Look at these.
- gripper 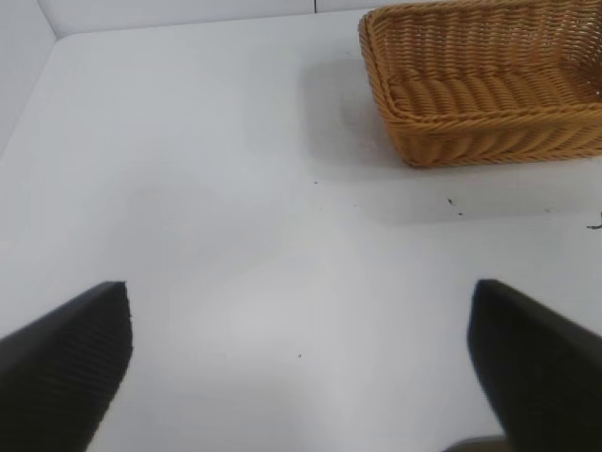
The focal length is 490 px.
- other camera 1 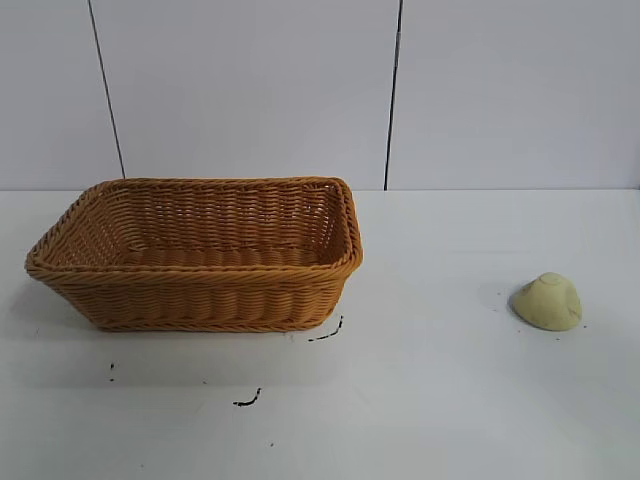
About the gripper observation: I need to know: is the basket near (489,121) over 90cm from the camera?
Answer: No
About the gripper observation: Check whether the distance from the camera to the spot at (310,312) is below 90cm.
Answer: Yes
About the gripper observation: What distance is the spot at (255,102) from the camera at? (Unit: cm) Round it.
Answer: 51
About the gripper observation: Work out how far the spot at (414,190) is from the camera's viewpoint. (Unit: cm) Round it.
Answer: 43
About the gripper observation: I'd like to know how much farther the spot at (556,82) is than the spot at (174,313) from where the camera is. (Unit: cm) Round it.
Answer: 14
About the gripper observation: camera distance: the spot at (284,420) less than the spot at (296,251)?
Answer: Yes
